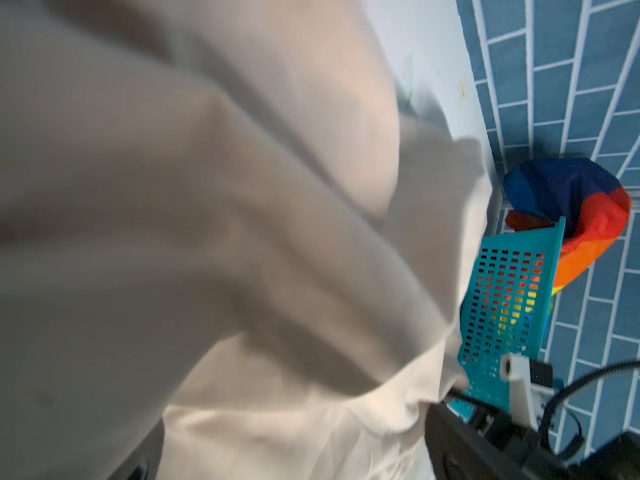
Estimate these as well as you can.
Operator: From where this photo was taken, how far away is the basket at column 521, row 241?
[a] 43.8 cm [b] 25.9 cm [c] 74.2 cm [d] 125.6 cm
Robot: a
Operator: which is deeper the point at column 606, row 51 or the point at column 123, row 434
[a] the point at column 606, row 51 [b] the point at column 123, row 434
Robot: a
Operator: Need to know how much deeper the point at column 568, row 295 is than the point at column 610, row 187.
[a] 3.9 cm [b] 19.0 cm [c] 8.7 cm
Robot: b
Operator: How far off is the point at column 444, row 79 from whoever took this picture?
[a] 28.5 cm [b] 19.8 cm [c] 13.8 cm [d] 40.9 cm
Robot: a
Operator: What distance separates the point at column 446, row 91 from the camera?
[a] 46.1 cm [b] 29.5 cm [c] 72.2 cm
Robot: b
